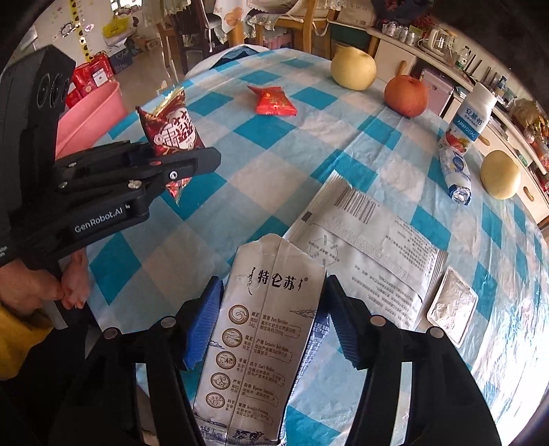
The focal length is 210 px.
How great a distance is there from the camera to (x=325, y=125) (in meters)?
0.24

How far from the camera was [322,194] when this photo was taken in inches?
6.90

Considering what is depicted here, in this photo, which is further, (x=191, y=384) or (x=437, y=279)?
(x=437, y=279)

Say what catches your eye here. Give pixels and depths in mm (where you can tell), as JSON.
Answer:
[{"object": "pink bin", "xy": [92, 113]}, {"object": "flattened milk carton", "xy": [264, 329], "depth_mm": 93}]

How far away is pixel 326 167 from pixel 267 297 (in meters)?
0.15

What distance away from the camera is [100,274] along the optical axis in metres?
0.15

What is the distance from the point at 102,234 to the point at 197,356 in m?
0.07

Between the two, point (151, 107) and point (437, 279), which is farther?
point (151, 107)

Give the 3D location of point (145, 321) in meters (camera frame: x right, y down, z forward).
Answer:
(-0.109, 0.079, 0.139)

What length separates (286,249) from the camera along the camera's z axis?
115 mm

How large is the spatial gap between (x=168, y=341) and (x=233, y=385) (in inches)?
1.65

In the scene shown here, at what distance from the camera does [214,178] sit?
0.20 meters

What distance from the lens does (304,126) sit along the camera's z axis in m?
0.24

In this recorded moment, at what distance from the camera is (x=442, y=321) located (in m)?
0.13

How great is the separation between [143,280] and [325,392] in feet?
0.57

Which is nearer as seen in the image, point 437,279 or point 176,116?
point 176,116

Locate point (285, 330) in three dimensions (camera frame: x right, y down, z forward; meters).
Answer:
(0.005, 0.049, 0.093)

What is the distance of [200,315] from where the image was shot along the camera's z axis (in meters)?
0.08
